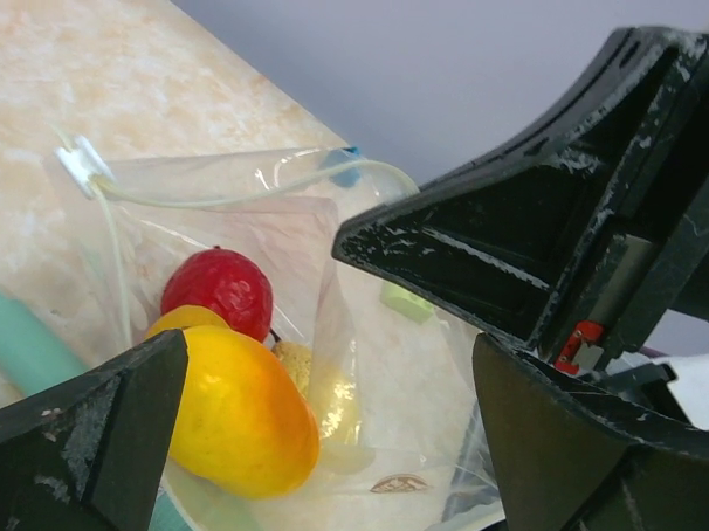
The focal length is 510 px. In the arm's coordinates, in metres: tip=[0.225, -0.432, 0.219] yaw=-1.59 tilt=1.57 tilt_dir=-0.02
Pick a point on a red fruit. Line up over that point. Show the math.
Red fruit: pixel (219, 281)
Where the gripper would land: (229, 449)
Gap right in the image ≈ -0.009 m
Gap up in the image ≈ 0.113 m
Image right, in the arm's axes = (cos(yaw), sin(yaw)) = (cos(-1.59), sin(-1.59)) = (-0.019, -1.000)
Image up, in the arm's axes = (-sin(yaw), cos(yaw)) = (1.000, -0.019)
Move = gap right * image right + gap up * image up = -0.009 * (-0.019, -1.000) + 0.113 * (1.000, -0.019) = (0.113, 0.007) m
Goal = tip + move = (0.225, -0.432) + (0.113, 0.007) = (0.338, -0.425) m
Length of the move = sqrt(0.113^2 + 0.007^2) = 0.113 m
Lined up before moving (within 0.02 m)? 0.113 >= 0.02, so no
